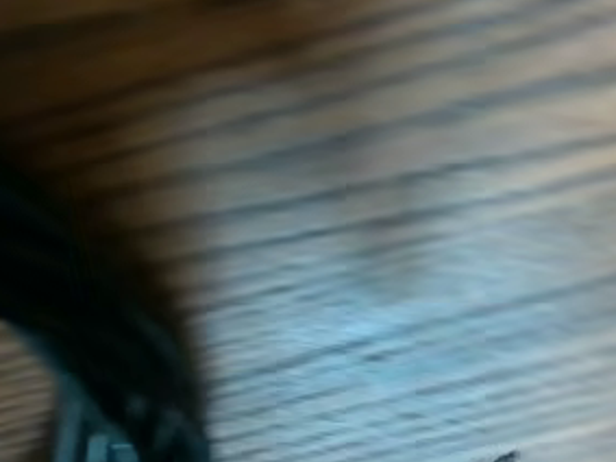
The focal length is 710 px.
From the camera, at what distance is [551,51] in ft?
0.32

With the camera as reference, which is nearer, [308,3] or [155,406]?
[308,3]

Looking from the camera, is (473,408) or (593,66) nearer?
(593,66)

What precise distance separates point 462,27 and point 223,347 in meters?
0.06

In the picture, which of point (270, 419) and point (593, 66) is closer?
point (593, 66)

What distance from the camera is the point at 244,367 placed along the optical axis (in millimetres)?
118

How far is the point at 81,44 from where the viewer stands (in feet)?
0.31

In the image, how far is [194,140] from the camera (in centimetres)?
10.0

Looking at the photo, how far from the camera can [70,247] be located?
4.13 inches

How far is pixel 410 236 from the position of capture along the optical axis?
0.11 m

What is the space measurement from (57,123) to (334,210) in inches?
1.57

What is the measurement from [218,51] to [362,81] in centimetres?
1.9

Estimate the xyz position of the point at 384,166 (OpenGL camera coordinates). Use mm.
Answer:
(11, 9, -103)

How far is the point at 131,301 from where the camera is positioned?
0.11 m

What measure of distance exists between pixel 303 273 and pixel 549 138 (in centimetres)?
4.2

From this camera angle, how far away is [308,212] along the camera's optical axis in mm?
106

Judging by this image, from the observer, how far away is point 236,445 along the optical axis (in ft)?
0.41

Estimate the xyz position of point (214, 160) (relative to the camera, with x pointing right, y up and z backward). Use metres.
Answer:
(-0.013, 0.010, -0.102)

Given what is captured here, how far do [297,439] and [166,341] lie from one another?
3.1 cm

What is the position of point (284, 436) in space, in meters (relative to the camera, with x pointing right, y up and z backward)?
(-0.004, -0.037, -0.125)

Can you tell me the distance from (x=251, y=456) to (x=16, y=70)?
0.245ft
